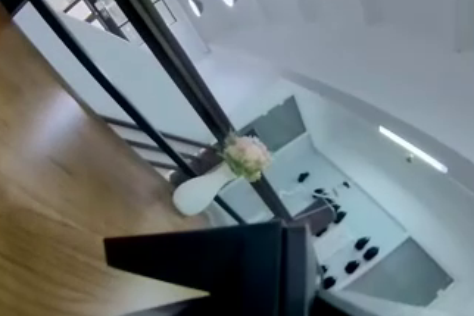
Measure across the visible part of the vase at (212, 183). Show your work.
True size: about 23.5 cm
Opposite edges: (177, 207), (231, 171)
Size in the image = sqrt((231 - 177)^2 + (207 - 171)^2) = 65 px
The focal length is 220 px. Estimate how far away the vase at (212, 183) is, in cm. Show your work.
Depth = focal length * true size / size in the image = 220 * 23.5 / 65 = 79.5 cm
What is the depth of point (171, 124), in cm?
244.7
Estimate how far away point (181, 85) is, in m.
0.78
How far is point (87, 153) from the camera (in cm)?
47.5
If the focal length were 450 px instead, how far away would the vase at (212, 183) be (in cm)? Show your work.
Depth = focal length * true size / size in the image = 450 * 23.5 / 65 = 162.7 cm
